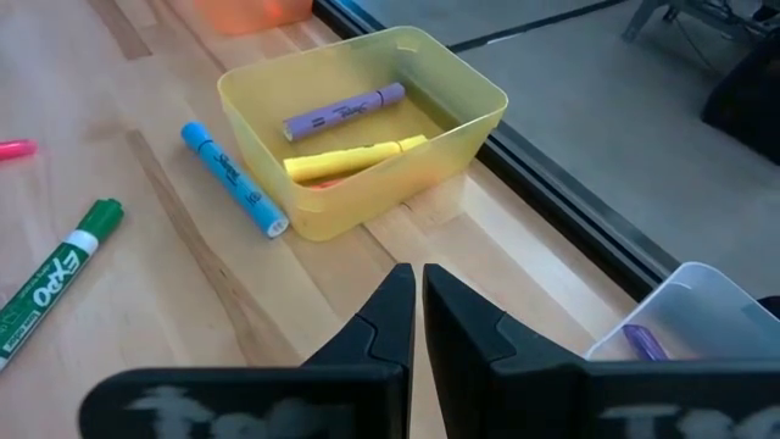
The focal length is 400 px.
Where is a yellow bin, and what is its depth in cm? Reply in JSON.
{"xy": [451, 109], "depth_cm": 35.2}
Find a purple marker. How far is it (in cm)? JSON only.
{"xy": [301, 126], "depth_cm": 32.3}
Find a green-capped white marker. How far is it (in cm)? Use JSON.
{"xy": [22, 312], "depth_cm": 20.7}
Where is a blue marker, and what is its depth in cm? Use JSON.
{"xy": [248, 194], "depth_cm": 27.3}
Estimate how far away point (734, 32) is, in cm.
231.6
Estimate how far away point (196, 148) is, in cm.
29.6
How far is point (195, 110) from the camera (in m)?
0.34
